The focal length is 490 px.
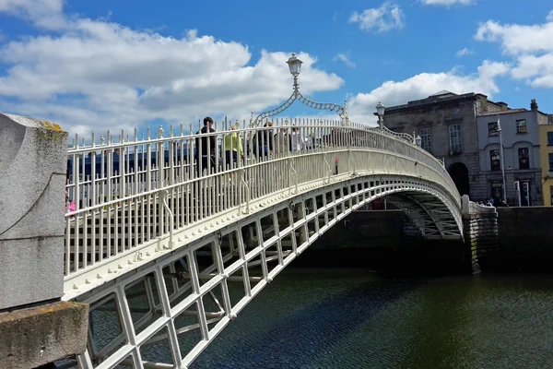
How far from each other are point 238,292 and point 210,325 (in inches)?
363

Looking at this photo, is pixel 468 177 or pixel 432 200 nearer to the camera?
pixel 432 200

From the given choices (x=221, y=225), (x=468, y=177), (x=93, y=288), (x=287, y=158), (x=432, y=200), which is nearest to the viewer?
(x=93, y=288)

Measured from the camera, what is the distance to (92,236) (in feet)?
15.7

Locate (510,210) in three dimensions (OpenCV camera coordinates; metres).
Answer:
(12.28, 1.38, 25.66)

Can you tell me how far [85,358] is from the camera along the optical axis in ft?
14.9

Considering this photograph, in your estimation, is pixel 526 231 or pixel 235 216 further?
pixel 526 231

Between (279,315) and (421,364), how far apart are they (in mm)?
5688

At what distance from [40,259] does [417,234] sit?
25108 mm

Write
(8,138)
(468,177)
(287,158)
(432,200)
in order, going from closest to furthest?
(8,138) → (287,158) → (432,200) → (468,177)

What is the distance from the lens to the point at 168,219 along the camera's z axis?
607 centimetres

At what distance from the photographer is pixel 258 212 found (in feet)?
26.6

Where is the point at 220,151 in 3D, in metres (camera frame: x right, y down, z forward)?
(-0.87, -0.51, 7.65)

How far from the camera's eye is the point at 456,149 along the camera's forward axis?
41.5 meters

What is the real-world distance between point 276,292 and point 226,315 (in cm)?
1376

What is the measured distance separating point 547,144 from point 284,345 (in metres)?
33.2

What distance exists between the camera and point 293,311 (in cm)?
1745

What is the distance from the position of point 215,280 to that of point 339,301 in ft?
42.9

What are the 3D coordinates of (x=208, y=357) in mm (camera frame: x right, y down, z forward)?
(-1688, 4306, 12164)

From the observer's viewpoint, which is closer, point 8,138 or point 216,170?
point 8,138

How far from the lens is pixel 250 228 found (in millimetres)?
9102

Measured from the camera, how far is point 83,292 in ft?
14.6

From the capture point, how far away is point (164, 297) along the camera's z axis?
19.1 ft
